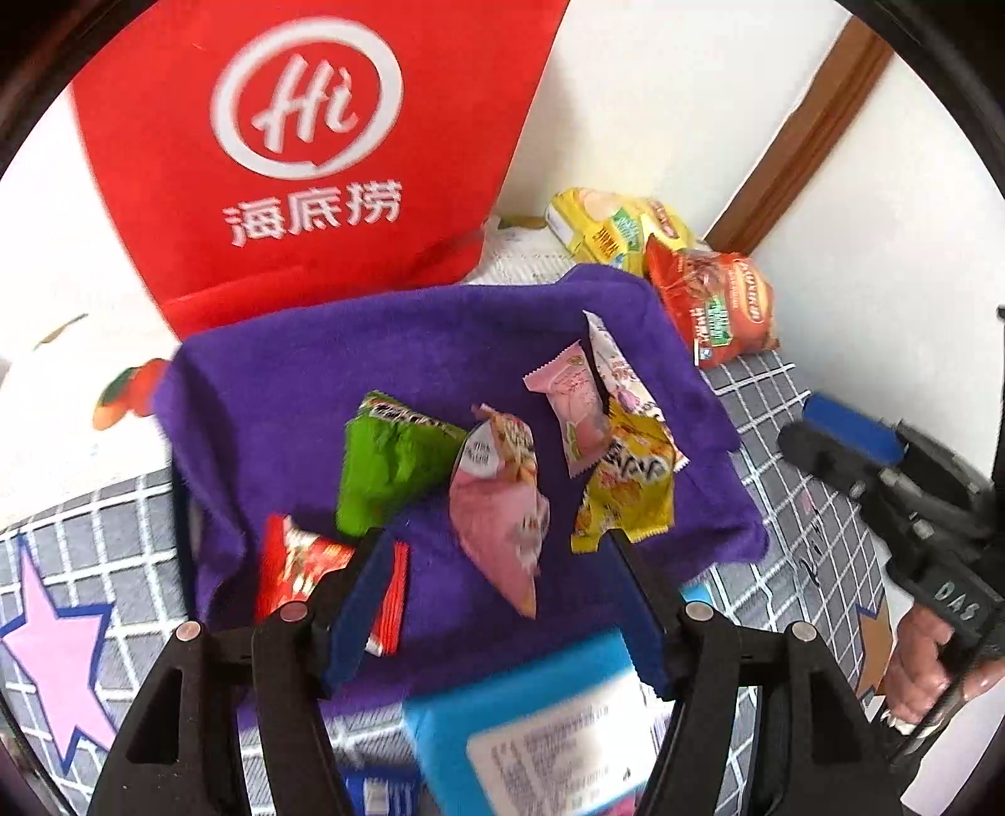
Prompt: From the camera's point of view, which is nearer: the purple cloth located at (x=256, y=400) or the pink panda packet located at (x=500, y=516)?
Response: pink panda packet

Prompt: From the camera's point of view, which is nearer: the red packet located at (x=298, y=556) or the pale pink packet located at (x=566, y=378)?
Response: red packet

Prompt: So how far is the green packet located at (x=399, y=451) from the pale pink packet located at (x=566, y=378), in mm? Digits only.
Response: 112

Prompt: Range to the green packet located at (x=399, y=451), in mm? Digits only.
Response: 162

